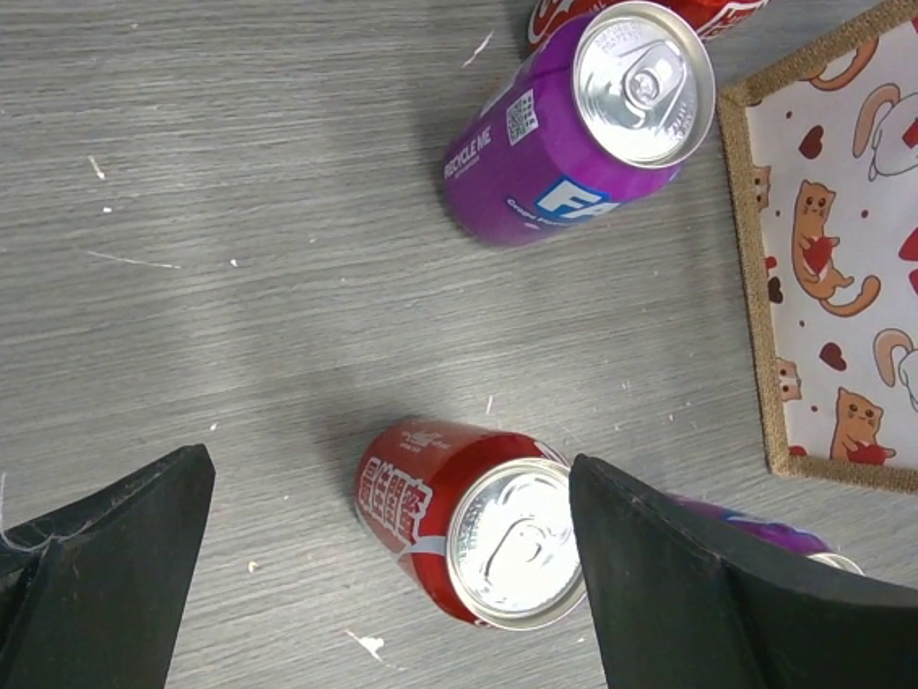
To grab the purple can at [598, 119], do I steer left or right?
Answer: Right.
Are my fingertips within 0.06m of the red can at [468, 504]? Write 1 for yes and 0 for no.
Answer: 1
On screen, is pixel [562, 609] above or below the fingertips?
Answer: Below.
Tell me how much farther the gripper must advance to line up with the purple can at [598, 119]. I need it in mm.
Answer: 113mm.
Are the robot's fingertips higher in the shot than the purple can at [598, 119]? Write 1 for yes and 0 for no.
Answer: 0.
